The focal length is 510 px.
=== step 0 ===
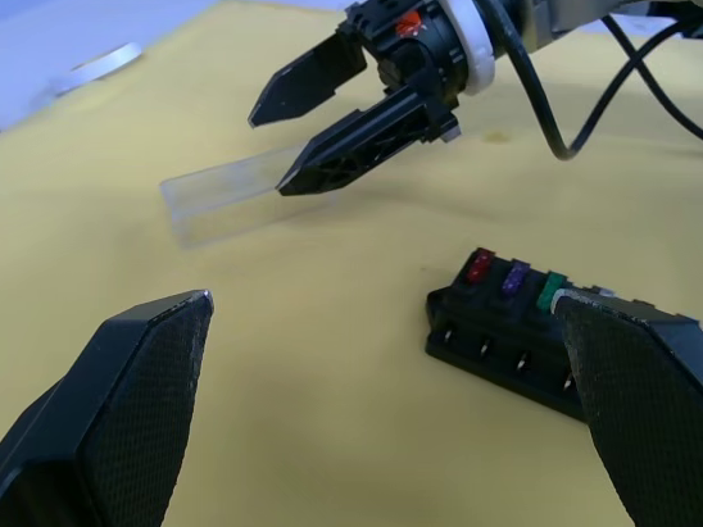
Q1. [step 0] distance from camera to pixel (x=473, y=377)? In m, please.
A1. roughly 0.207 m

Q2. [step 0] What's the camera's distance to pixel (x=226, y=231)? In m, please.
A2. roughly 0.275 m

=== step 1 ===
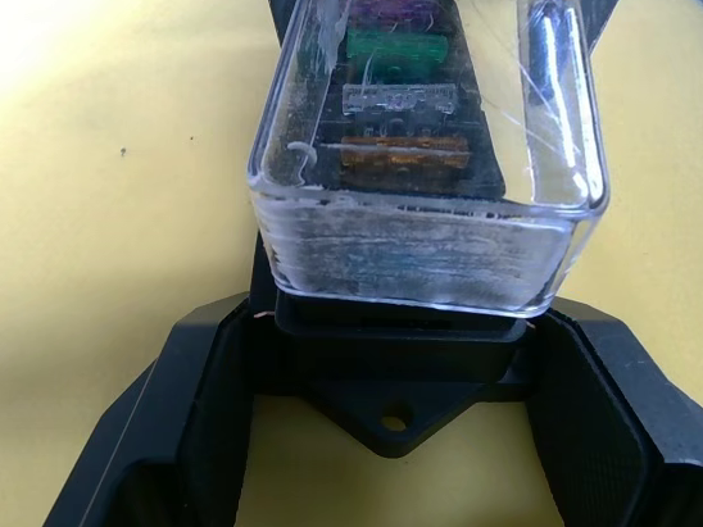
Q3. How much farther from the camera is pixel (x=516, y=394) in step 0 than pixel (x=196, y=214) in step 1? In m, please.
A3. 0.079 m

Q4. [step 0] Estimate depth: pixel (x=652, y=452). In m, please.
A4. roughly 0.072 m

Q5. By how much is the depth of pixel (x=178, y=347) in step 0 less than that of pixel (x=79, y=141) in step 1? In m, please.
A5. 0.055 m

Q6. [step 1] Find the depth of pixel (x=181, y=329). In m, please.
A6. roughly 0.074 m

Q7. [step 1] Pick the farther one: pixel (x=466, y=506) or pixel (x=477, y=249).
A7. pixel (x=466, y=506)

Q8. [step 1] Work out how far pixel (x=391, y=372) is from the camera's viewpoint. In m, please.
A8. roughly 0.082 m

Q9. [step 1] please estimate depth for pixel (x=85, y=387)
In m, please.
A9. roughly 0.093 m

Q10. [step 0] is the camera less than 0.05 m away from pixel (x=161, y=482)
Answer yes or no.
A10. no

